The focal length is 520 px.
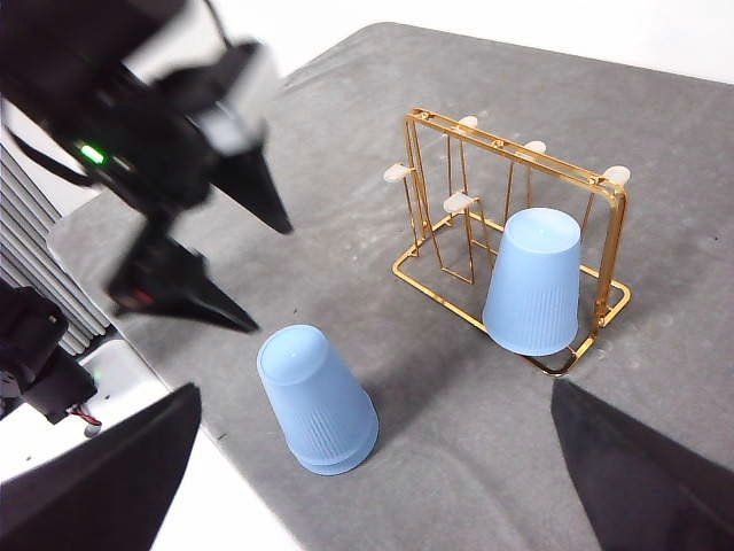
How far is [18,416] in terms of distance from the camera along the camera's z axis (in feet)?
1.900

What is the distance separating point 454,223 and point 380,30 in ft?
2.049

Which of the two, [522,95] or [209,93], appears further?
[522,95]

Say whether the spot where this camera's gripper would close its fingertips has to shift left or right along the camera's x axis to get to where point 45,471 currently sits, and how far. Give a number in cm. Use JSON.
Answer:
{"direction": "left", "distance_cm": 5.4}

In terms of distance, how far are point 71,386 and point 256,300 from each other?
213 millimetres

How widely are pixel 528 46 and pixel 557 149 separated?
11.95 inches

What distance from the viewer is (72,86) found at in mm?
239

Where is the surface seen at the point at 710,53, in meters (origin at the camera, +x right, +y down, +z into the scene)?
(0.454, -0.300, 0.702)

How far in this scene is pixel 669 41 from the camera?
2.400 feet

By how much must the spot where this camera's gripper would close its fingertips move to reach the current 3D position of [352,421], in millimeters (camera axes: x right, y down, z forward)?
(-21, 95, 311)

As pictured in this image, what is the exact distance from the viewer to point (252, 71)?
0.277 meters

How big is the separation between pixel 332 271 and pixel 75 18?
42.5 cm

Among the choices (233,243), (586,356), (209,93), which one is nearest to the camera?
(209,93)

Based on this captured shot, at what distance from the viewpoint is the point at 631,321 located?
496 millimetres

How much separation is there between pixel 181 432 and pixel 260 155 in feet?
0.755

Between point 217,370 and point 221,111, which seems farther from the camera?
point 217,370

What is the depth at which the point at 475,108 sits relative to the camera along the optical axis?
0.804m

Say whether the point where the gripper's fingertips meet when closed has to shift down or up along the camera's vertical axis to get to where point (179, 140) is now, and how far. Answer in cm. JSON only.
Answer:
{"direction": "up", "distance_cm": 9.9}

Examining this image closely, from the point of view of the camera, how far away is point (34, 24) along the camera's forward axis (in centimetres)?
22.5

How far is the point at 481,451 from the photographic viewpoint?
17.48 inches

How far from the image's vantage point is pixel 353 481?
45.1cm

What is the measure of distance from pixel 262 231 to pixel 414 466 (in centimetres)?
39.7

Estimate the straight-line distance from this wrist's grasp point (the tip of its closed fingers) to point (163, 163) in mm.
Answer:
207

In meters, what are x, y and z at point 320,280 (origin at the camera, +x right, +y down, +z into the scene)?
(-0.067, 0.008, 0.625)

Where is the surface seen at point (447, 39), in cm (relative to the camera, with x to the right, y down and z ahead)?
(13.5, -44.2, 97.8)

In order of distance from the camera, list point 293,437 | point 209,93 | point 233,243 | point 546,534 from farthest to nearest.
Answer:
point 233,243
point 293,437
point 546,534
point 209,93

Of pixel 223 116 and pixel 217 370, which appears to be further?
pixel 217 370
